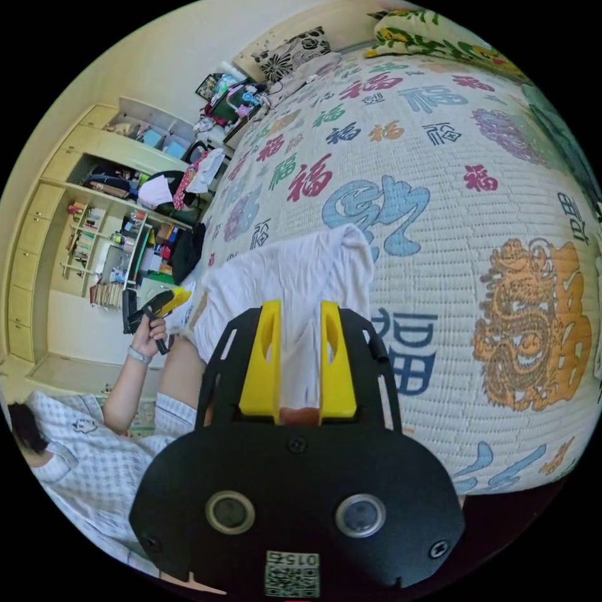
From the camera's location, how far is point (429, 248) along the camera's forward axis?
6.07 inches

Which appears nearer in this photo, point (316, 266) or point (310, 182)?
point (316, 266)

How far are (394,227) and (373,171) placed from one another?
108 millimetres

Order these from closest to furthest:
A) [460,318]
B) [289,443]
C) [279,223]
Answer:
[289,443], [460,318], [279,223]

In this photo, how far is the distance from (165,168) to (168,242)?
934 mm

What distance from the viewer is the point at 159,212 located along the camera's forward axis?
1.585 meters

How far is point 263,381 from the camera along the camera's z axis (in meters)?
0.067

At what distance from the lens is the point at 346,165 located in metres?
0.245

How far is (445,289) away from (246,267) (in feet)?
1.115

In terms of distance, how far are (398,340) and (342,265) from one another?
4.35 inches

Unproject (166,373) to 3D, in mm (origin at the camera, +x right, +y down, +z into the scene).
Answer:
(-415, 219, 433)

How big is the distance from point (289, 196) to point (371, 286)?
0.256 metres

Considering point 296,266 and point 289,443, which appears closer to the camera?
point 289,443

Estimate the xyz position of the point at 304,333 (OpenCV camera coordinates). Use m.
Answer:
(0.004, 0.042, 0.233)

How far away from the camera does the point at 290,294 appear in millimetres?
265

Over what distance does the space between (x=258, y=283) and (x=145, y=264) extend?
2.351 m

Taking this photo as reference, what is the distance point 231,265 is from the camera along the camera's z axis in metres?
0.410

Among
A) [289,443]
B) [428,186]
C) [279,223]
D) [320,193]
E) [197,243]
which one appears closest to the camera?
[289,443]

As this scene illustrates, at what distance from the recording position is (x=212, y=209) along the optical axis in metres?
0.704

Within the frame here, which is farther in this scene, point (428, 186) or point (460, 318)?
point (428, 186)

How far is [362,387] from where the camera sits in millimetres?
65

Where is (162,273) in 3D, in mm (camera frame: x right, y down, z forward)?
(-1779, -368, 1902)

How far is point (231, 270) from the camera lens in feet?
1.326
